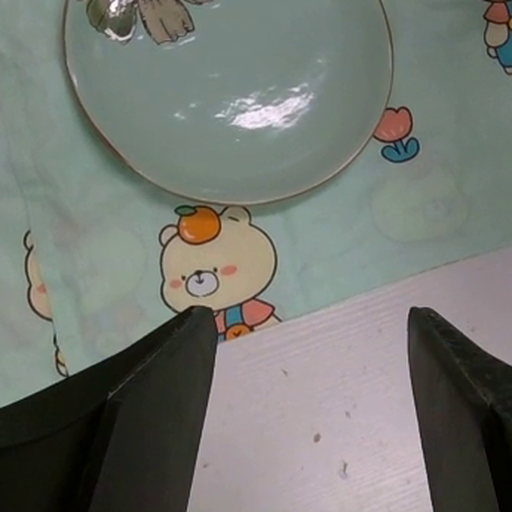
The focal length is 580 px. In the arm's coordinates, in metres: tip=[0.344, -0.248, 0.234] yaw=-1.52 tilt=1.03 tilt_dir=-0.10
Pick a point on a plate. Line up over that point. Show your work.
Plate: pixel (226, 27)
Where the gripper would land: (234, 320)
Error right in the picture ≈ -0.010 m
Error up in the picture ≈ 0.184 m
Picture right, in the arm's axes = (cos(yaw), sin(yaw)) = (cos(-1.52), sin(-1.52)) = (0.051, -0.999)
Picture up, in the arm's axes = (-sin(yaw), cos(yaw)) = (0.999, 0.051)
Move = error right · picture right + error up · picture up = -0.010 · (0.051, -0.999) + 0.184 · (0.999, 0.051) = (0.183, 0.019) m
New position = tip + move = (0.344, -0.248) + (0.183, 0.019) = (0.527, -0.229) m
Distance to move = √(0.183² + 0.019²) = 0.184 m
Already lined up (within 0.02 m)? 0.184 ≥ 0.02, so no
